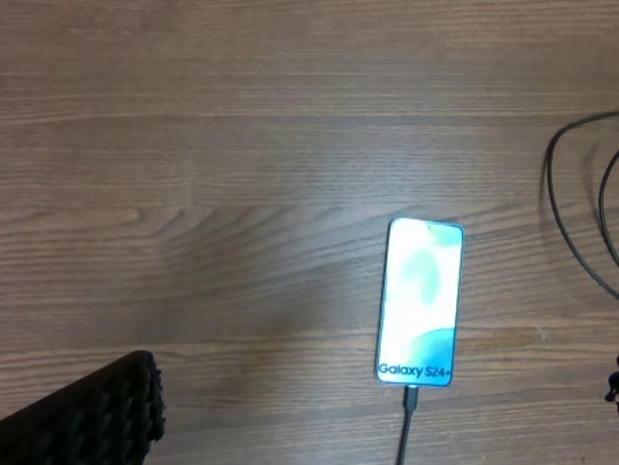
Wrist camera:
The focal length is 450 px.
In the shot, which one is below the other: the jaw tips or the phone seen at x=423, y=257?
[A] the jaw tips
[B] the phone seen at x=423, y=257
[A]
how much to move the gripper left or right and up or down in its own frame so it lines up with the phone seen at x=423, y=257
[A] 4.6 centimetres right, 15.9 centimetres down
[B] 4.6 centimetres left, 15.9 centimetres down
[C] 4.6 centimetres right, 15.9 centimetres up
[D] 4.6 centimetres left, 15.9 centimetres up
[A]
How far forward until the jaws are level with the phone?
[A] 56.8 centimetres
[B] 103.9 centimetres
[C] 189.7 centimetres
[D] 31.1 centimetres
[D]
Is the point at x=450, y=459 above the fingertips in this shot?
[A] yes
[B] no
[B]
